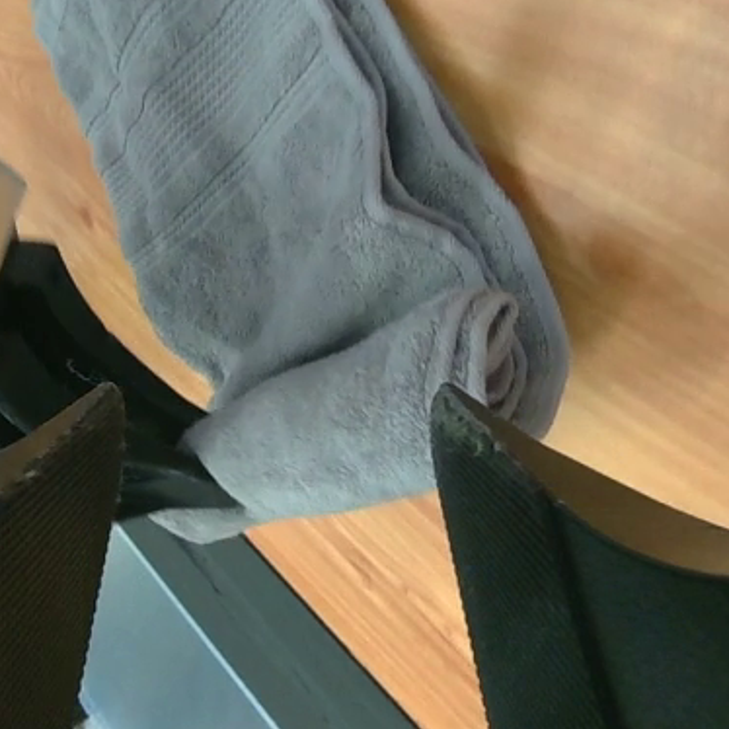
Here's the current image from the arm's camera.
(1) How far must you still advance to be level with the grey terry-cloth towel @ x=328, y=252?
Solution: 107 millimeters or so.
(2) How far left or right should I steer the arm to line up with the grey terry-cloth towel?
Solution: It comes to 17 millimeters right.
